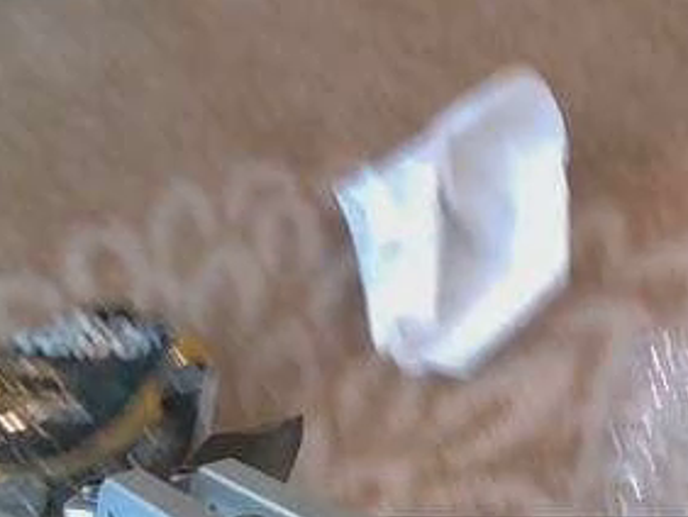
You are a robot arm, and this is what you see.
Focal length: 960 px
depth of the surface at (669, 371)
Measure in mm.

Approx. 359 millimeters

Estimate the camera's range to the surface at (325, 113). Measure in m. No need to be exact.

Approx. 0.50 meters

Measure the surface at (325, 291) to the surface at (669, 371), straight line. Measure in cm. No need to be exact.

Approx. 15 centimeters

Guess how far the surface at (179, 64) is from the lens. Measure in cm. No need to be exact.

Approx. 56 centimeters

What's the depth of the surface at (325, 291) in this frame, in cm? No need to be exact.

Approx. 43 centimeters

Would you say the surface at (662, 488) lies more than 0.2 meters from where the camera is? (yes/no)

Yes

